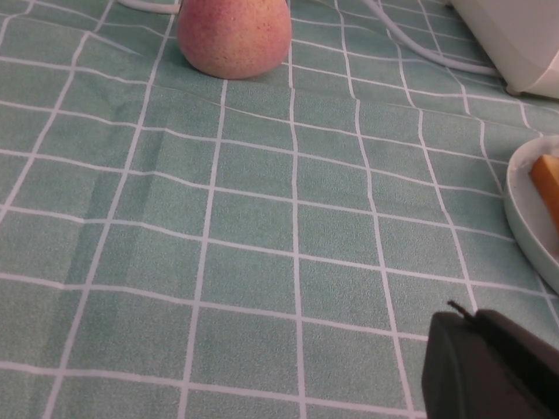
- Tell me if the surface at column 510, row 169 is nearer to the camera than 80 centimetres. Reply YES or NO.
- YES
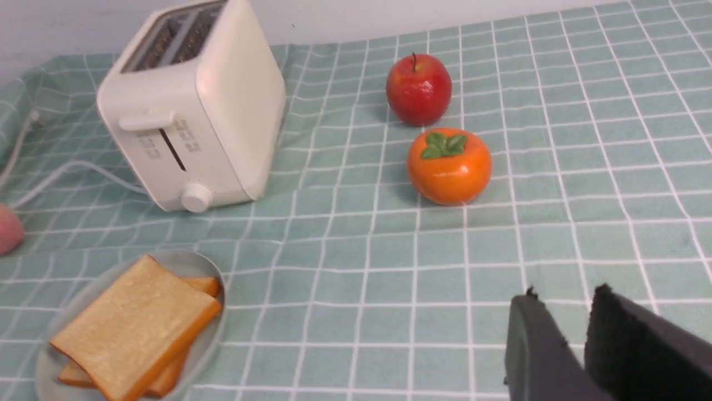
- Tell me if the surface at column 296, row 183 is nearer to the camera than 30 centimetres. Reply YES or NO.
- NO
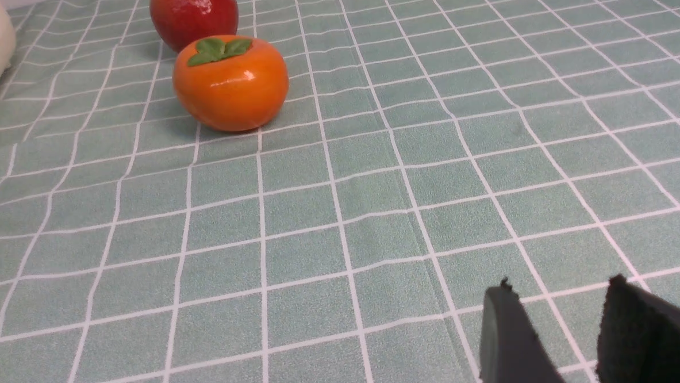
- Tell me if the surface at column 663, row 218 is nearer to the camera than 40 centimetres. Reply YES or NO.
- YES
